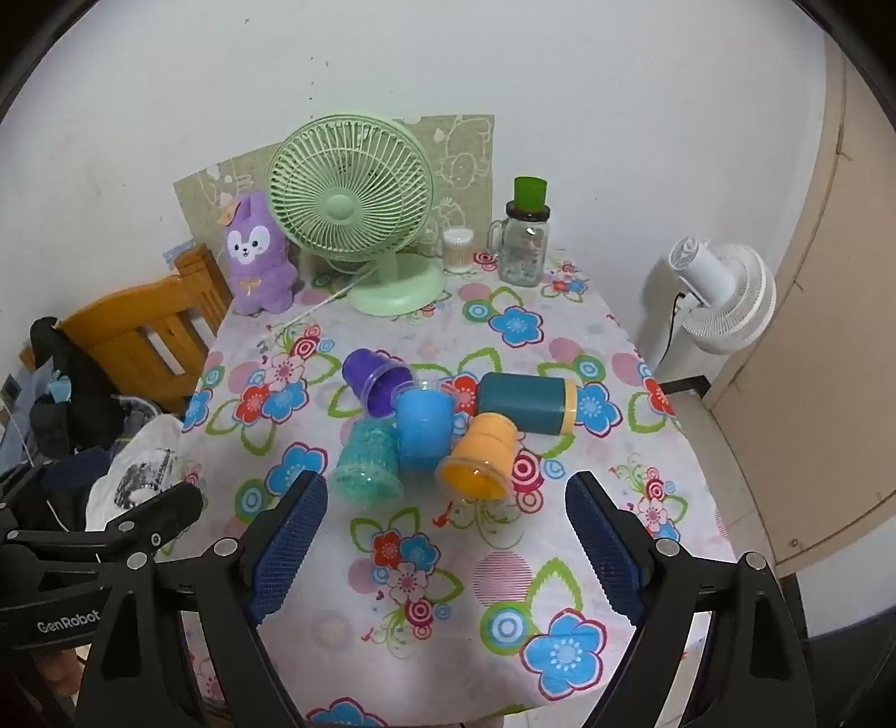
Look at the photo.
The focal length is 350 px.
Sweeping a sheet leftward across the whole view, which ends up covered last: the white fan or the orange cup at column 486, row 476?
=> the orange cup
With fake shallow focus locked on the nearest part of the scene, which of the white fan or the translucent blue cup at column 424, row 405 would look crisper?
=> the translucent blue cup
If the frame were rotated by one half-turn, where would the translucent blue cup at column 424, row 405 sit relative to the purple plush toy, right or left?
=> left
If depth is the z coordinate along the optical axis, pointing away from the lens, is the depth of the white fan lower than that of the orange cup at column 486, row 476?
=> no
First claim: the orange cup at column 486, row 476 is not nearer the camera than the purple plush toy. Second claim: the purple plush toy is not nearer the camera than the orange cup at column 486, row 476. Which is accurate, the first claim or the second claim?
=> the second claim
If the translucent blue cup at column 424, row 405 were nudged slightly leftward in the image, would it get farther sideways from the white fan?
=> yes
